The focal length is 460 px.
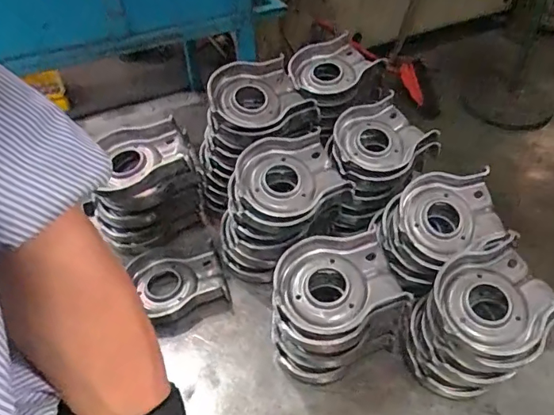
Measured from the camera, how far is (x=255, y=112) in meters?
0.591

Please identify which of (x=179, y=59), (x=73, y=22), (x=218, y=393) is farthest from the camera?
(x=179, y=59)

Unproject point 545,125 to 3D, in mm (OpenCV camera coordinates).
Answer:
(1287, -393, 2134)

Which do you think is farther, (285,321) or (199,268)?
(199,268)

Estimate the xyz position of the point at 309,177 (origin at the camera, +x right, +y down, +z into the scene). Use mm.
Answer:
(39, -36, 555)

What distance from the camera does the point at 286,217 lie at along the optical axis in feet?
1.671

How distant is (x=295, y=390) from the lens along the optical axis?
1.626ft

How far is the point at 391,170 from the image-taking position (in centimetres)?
55.1

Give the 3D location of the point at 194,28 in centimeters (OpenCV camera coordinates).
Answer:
(-20.7, -45.3, 118.4)

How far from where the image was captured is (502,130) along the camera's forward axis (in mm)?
2240

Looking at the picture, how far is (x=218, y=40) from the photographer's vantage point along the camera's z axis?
2.547m

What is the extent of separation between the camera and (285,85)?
638 mm

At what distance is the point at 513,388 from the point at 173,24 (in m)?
1.082

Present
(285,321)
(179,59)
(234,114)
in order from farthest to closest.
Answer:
(179,59)
(234,114)
(285,321)

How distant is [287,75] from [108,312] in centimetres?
44.1

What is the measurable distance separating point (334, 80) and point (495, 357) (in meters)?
0.412

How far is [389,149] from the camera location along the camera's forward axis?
588 millimetres

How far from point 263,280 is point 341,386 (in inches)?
6.56

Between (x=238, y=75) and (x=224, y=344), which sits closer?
(x=224, y=344)

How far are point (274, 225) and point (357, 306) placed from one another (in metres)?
0.127

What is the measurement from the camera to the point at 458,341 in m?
0.423

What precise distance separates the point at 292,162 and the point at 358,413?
0.951ft

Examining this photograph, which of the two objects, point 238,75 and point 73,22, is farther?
point 73,22
